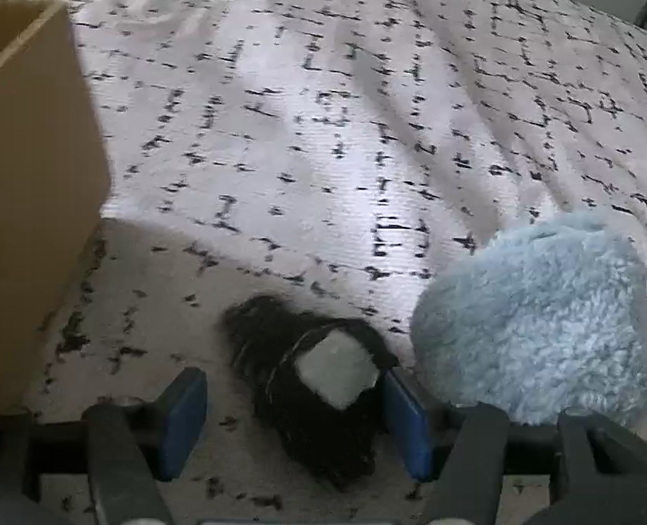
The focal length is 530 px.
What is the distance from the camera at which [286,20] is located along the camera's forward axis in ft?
0.983

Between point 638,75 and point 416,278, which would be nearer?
point 416,278

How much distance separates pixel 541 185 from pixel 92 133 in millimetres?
214

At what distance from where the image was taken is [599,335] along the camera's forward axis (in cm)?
11.3

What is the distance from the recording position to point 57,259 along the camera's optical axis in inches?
5.71

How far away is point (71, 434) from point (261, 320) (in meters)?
0.089

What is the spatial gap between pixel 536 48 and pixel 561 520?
364mm

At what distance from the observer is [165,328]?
0.171 m

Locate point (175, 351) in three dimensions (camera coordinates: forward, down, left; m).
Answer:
(0.167, 0.029, 0.049)

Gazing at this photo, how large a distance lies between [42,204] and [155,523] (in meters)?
0.102

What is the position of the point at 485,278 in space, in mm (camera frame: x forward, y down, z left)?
(130, 4, -41)

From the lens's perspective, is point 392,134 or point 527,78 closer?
point 392,134

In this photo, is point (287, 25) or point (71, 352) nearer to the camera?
point (71, 352)

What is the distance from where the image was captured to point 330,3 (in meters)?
0.325

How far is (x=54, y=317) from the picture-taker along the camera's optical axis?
0.547 ft

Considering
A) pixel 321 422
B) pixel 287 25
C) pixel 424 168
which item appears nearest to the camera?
pixel 321 422

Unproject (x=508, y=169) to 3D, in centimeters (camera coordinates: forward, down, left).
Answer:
(25.8, -4.8, -9.6)

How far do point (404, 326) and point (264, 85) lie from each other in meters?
0.148

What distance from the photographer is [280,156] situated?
0.238m

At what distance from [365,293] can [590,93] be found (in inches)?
9.67

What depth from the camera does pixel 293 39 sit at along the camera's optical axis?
0.943 ft

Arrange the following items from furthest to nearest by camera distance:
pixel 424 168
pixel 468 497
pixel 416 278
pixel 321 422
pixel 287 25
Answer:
pixel 287 25, pixel 424 168, pixel 416 278, pixel 321 422, pixel 468 497

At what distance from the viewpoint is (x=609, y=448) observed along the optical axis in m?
0.084
